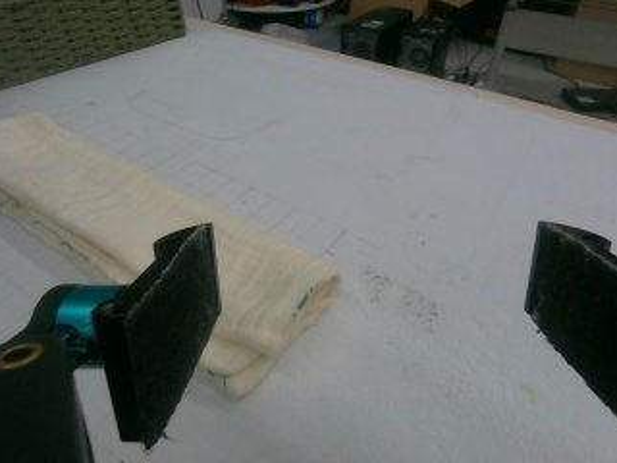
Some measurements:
Question: Between pixel [386, 91] and the towel at [116, 215], what's closest to the camera?
Answer: The towel at [116, 215]

Question: Between pixel [122, 371] and pixel [500, 269], what's closest to the camera?
Answer: Pixel [122, 371]

Question: Between pixel [525, 193] and pixel [80, 136], what's closest to the camera?
Answer: Pixel [525, 193]

Question: Between pixel [436, 58] and pixel [369, 201], what's closest to the camera?
Answer: Pixel [369, 201]

